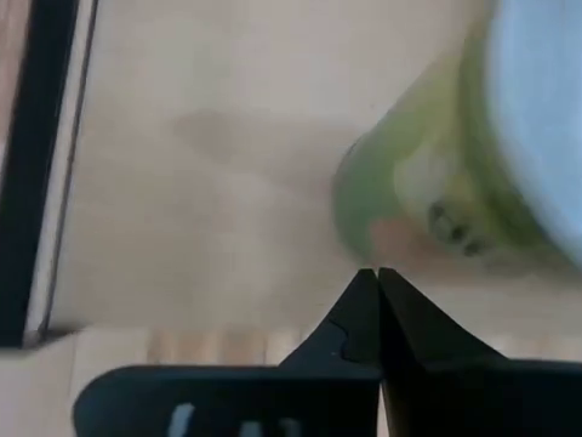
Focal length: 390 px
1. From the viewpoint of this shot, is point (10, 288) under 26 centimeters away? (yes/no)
Yes
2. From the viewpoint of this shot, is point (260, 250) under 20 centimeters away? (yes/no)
Yes
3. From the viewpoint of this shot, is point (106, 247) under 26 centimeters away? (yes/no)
Yes
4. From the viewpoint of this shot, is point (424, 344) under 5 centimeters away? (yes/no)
No
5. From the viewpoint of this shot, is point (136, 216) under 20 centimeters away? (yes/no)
Yes
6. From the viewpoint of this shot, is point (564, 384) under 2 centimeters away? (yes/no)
No
